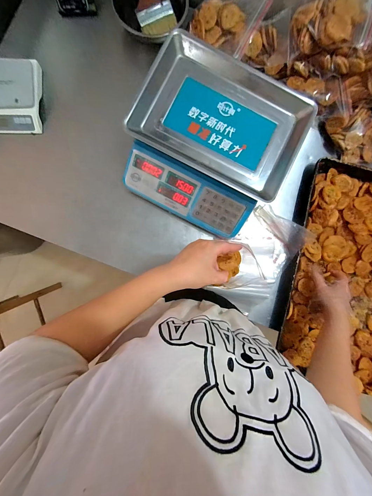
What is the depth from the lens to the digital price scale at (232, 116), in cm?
55.0
